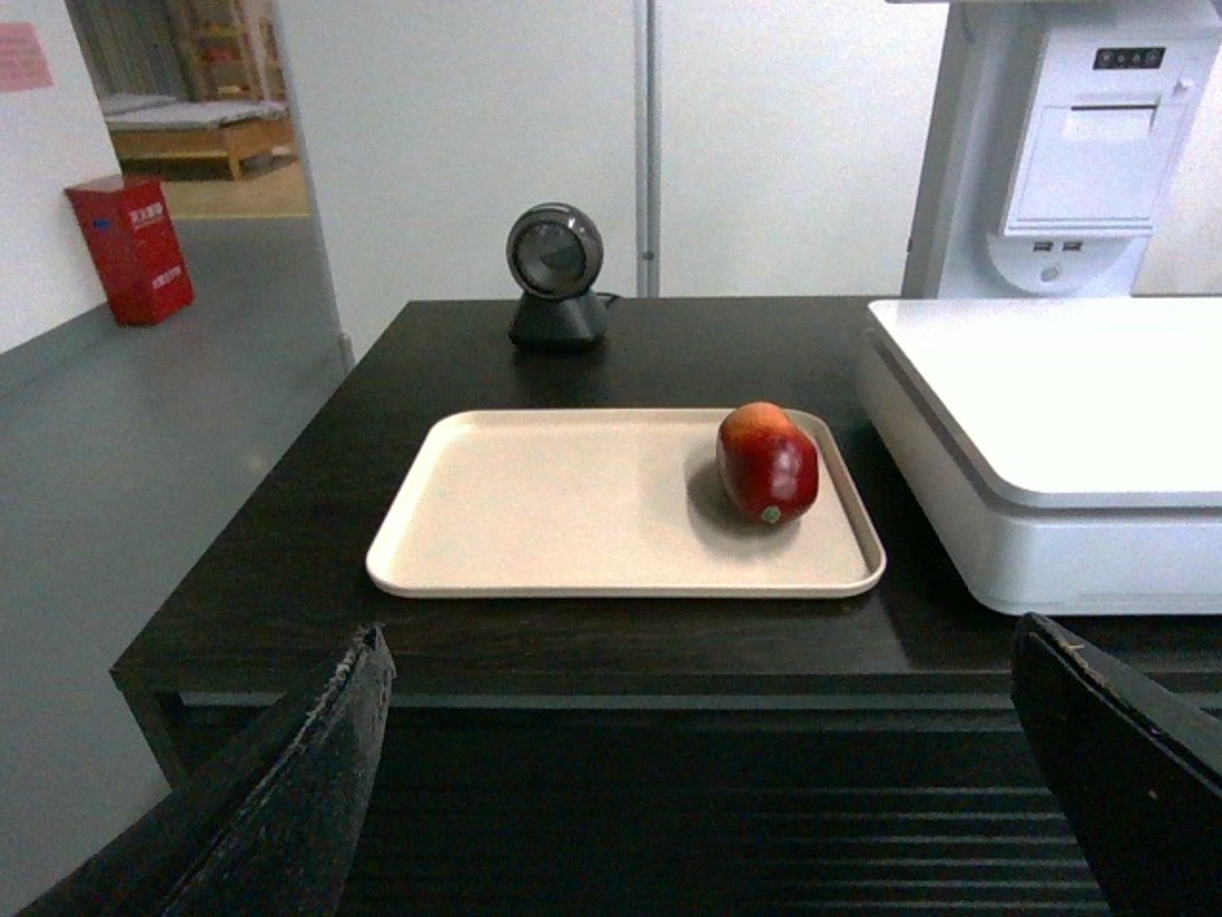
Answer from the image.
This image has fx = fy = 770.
What's the distance to the mango from the camera position, in mm? Use a full sentence. -> The picture puts the mango at a depth of 463 mm.
Set the gripper width for the mango: how wide is it, in mm? Use a full sentence. -> The mango is approximately 65 mm in width.
